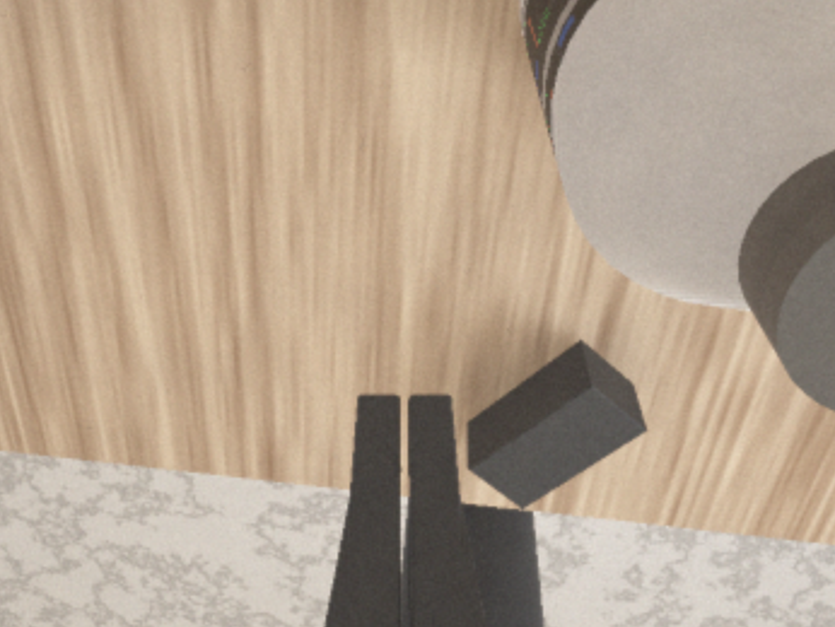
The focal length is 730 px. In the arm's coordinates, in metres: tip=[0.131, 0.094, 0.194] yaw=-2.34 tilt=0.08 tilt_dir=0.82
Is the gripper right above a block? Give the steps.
Block: at (553, 425)
Spot straight below the gripper: (439, 104)
Error right in the image: about 0.044 m
Error up in the image: about -0.110 m
Image right, in the arm's axes = (cos(yaw), sin(yaw)) = (cos(-2.34), sin(-2.34)) = (-0.696, -0.718)
Image up, in the arm's axes = (-sin(yaw), cos(yaw)) = (0.718, -0.696)
Move = error right * image right + error up * image up = 0.044 * (-0.696, -0.718) + (-0.110) * (0.718, -0.696) = (-0.110, 0.045) m
Goal = tip + move = (0.131, 0.094) + (-0.110, 0.045) = (0.021, 0.139) m
Distance to move = sqrt((-0.110)^2 + 0.045^2) = 0.119 m
Lined up (within 0.02 m)? 0.119 >= 0.02, so no
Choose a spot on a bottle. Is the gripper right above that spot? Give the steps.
Bottle: at (758, 90)
Spot straight below the gripper: (439, 104)
Error right in the image: about 0.045 m
Error up in the image: about 0.049 m
Image right, in the arm's axes = (cos(yaw), sin(yaw)) = (cos(-2.34), sin(-2.34)) = (-0.696, -0.718)
Image up, in the arm's axes = (-sin(yaw), cos(yaw)) = (0.718, -0.696)
Move = error right * image right + error up * image up = 0.045 * (-0.696, -0.718) + 0.049 * (0.718, -0.696) = (0.004, -0.066) m
Goal = tip + move = (0.131, 0.094) + (0.004, -0.066) = (0.135, 0.028) m
Distance to move = sqrt(0.004^2 + (-0.066)^2) = 0.066 m
Lined up (within 0.02 m)? 0.066 >= 0.02, so no
